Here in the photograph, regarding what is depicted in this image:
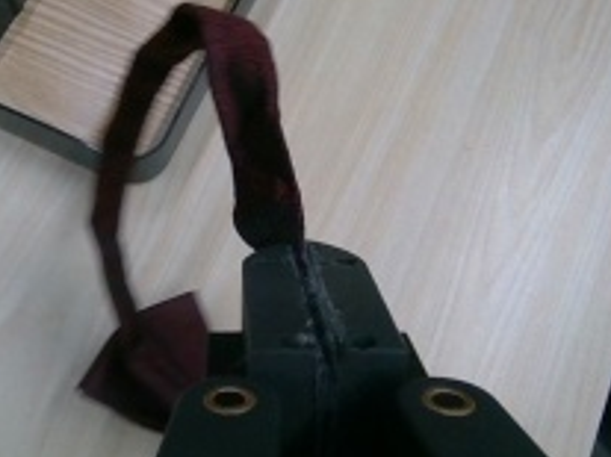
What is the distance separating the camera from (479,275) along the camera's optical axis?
1.012 ft

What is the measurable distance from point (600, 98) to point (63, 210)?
27.7 cm

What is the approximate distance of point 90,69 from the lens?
29.4cm

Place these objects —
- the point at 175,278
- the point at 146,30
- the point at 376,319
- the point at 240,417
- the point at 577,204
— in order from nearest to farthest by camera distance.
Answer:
the point at 240,417
the point at 376,319
the point at 175,278
the point at 146,30
the point at 577,204

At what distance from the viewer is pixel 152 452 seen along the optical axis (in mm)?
259

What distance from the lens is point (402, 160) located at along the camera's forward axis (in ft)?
1.048

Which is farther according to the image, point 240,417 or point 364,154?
point 364,154

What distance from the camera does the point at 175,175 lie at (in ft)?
0.973

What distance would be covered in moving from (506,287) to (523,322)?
18 millimetres

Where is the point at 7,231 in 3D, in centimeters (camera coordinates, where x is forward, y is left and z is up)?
(27.5, 13.3, -0.1)

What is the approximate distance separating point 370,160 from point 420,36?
7.7 centimetres

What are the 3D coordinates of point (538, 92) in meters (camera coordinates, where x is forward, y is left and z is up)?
(0.345, -0.118, 0.069)

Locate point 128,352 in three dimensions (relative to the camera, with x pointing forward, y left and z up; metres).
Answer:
(0.262, 0.075, -0.052)

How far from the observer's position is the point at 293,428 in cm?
8.2

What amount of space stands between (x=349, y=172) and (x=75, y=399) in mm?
163

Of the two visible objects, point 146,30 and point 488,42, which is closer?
point 146,30

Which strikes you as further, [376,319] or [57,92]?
[57,92]

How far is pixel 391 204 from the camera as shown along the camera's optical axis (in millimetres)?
312

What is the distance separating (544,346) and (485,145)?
0.331 feet

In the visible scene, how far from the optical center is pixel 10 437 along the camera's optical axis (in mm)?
250

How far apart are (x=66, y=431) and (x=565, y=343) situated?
227 millimetres

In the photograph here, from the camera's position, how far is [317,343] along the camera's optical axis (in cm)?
8.5

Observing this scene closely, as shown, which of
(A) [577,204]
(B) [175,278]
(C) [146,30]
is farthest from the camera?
(A) [577,204]
